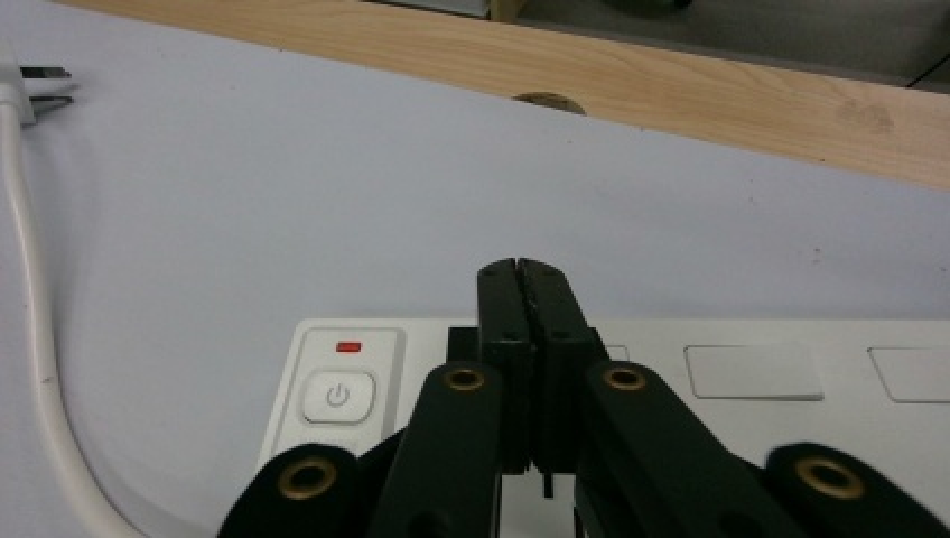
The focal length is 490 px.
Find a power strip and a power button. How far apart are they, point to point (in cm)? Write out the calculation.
Power strip: pixel (836, 384), depth ~ 11.5 cm
Power button: pixel (337, 391), depth ~ 12.4 cm
Gap in the image plane ~ 12.1 cm
Depth gap = 12.4 - 11.5 = 0.9 cm
Straight-line distance = sqrt(gap in the image plane**2 + depth gap**2) = sqrt(12.1**2 + 0.9**2) = 12.1 cm
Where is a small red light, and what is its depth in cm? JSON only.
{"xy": [343, 346], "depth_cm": 13.1}
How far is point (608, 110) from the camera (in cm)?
25.5
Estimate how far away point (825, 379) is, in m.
0.116
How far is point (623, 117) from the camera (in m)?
0.250
